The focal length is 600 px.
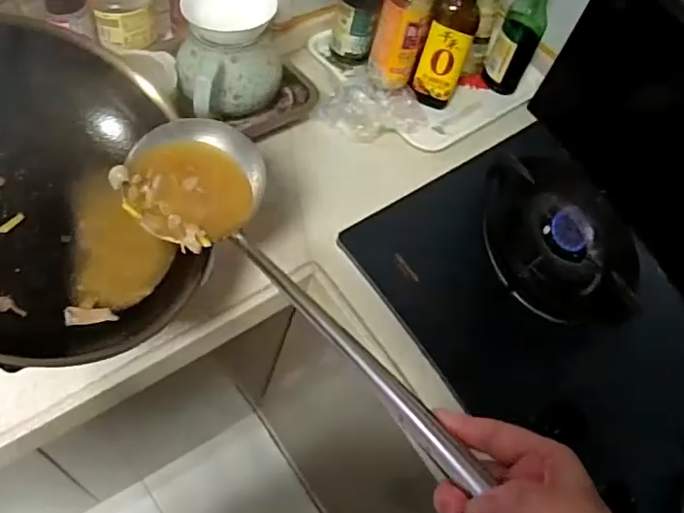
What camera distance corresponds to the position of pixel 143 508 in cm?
115.0

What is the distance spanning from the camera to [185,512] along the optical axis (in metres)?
1.16

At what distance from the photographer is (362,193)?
72.0cm

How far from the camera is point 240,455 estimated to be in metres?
1.22

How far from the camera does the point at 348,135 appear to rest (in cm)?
75.0

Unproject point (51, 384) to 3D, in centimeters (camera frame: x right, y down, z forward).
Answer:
(-28.1, 12.5, 52.4)

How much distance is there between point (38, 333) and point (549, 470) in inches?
14.90

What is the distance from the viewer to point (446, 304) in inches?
25.87

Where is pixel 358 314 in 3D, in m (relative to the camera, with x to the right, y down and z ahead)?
(0.018, 0.061, 0.639)

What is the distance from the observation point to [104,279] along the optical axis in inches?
18.82

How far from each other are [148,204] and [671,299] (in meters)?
0.65

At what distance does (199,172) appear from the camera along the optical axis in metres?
0.50

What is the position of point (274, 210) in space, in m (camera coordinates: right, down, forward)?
(-0.078, -0.054, 0.697)

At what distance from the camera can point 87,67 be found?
594mm
